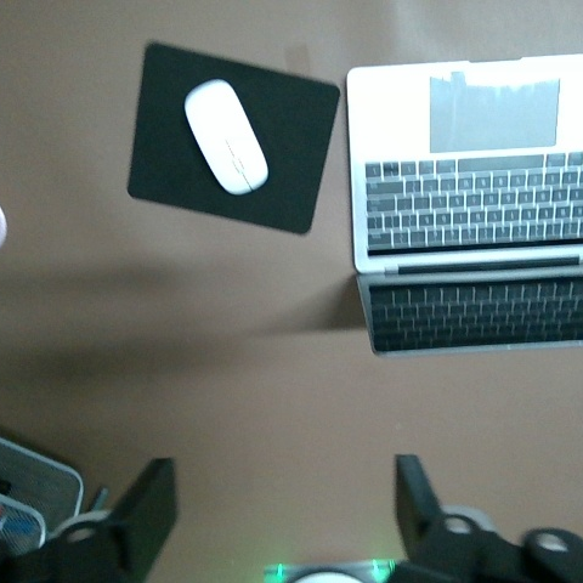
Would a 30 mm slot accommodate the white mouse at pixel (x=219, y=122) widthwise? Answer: no
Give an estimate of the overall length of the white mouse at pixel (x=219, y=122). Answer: 114 mm
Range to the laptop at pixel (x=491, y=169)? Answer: 499 mm
